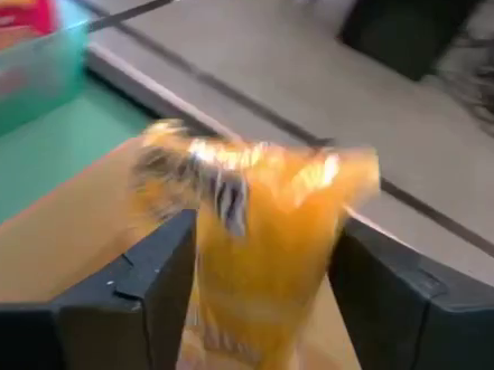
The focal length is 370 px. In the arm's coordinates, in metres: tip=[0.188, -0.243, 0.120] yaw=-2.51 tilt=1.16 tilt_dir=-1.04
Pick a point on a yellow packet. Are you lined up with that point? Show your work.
Yellow packet: pixel (262, 246)
Where the gripper would land if lowered straight down: (269, 232)
Error right in the picture ~ -0.007 m
Error up in the picture ~ -0.017 m
Picture right, in the arm's axes = (cos(yaw), sin(yaw)) = (cos(-2.51), sin(-2.51)) = (-0.807, -0.590)
Picture up, in the arm's axes = (-sin(yaw), cos(yaw)) = (0.590, -0.807)
Move = error right * picture right + error up * picture up = -0.007 * (-0.807, -0.590) + (-0.017) * (0.590, -0.807) = (-0.004, 0.018) m
Goal = tip + move = (0.188, -0.243) + (-0.004, 0.018) = (0.184, -0.225) m
Length of the move = sqrt((-0.004)**2 + 0.018**2) = 0.018 m
Lined up (within 0.02 m)? 0.018 < 0.02, so yes
